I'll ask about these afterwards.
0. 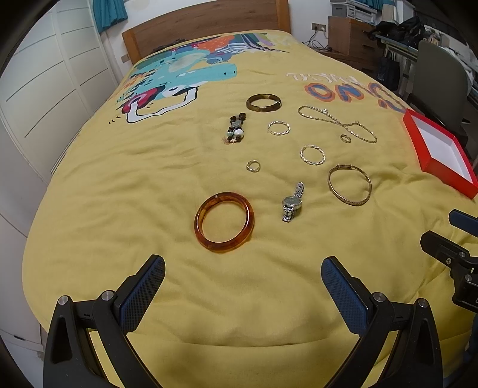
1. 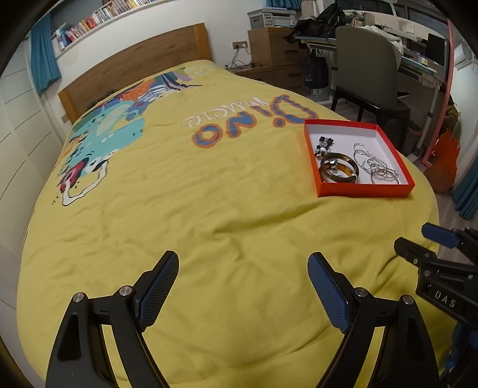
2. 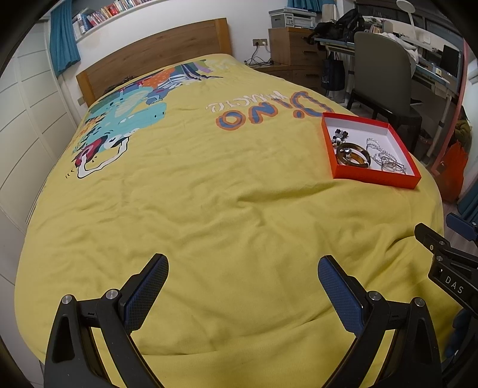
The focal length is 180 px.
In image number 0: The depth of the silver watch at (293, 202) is 8.5 inches.
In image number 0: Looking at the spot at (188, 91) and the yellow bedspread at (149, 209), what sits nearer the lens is the yellow bedspread at (149, 209).
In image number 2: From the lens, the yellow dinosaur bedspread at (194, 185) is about 12.8 inches away.
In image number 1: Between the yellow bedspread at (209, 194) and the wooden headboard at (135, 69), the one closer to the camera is the yellow bedspread.
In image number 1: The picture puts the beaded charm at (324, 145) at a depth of 14.2 inches.
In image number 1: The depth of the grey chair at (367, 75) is 24.4 inches.
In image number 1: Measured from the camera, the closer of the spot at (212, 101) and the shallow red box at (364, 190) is the shallow red box at (364, 190).
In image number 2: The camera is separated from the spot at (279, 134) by 15.7 inches.
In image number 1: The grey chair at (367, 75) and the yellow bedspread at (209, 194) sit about 40.2 inches from each other.
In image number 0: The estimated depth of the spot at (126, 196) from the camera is 10.5 inches.
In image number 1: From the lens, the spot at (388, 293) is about 6.5 inches away.
